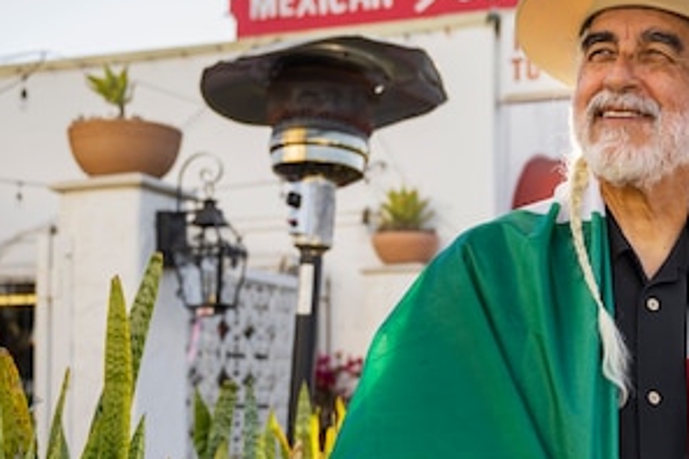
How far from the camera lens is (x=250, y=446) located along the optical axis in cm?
284

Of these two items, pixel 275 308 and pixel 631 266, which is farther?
pixel 275 308

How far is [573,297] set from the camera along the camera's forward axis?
1984mm

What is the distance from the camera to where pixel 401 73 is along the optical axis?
4.56m

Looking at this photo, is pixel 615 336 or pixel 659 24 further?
pixel 659 24

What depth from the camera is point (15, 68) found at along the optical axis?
14.3m

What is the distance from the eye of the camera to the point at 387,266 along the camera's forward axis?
11.3 meters

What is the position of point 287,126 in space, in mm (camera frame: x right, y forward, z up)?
(-220, 4485, 402)

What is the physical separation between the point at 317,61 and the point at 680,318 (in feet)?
8.57

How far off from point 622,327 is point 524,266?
225mm

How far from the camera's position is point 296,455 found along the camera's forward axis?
2747mm

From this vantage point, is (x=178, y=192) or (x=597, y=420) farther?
(x=178, y=192)

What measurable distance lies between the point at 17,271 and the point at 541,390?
12055 mm

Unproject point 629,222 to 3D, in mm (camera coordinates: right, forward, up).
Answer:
(570, 2192, 15)

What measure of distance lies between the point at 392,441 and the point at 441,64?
36.4 ft

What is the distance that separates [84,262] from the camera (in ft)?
23.3

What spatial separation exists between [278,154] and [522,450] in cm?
286

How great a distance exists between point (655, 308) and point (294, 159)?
2.54 metres

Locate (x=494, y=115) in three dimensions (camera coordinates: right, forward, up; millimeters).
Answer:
(1652, 12240, 1253)

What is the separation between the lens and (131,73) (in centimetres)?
1393

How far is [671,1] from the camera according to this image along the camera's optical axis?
2242 mm

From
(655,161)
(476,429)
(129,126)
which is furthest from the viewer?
(129,126)

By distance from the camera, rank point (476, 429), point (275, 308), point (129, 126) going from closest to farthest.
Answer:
point (476, 429) → point (129, 126) → point (275, 308)
